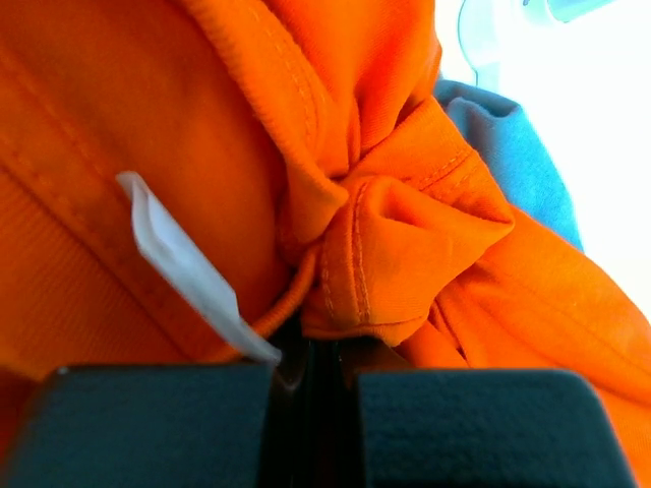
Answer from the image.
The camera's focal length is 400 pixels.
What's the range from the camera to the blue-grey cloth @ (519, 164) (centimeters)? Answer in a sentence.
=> The estimated depth of the blue-grey cloth @ (519, 164) from the camera is 13.9cm.
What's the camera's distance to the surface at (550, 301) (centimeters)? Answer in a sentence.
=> Looking through the camera, the surface at (550, 301) is about 12.9cm away.
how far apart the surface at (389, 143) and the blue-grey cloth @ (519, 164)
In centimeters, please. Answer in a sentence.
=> The straight-line distance between the surface at (389, 143) and the blue-grey cloth @ (519, 164) is 6.0cm.
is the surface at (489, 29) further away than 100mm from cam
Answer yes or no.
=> yes
